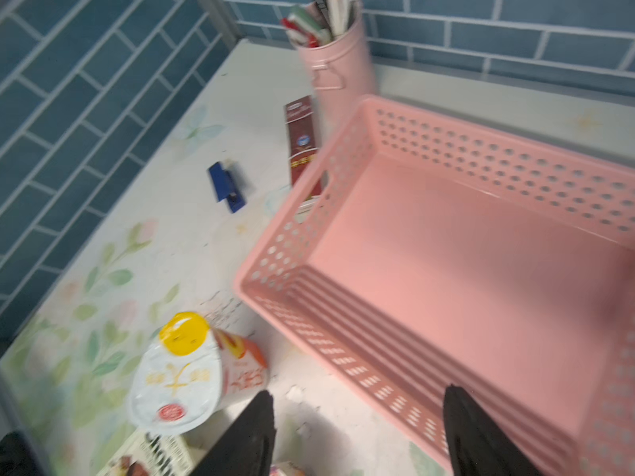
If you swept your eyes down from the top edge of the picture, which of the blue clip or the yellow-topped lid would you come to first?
the blue clip

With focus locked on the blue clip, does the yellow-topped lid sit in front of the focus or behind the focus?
in front of the focus

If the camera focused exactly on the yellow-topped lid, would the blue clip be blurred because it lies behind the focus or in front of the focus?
behind the focus

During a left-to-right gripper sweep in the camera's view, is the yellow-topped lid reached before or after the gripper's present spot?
before

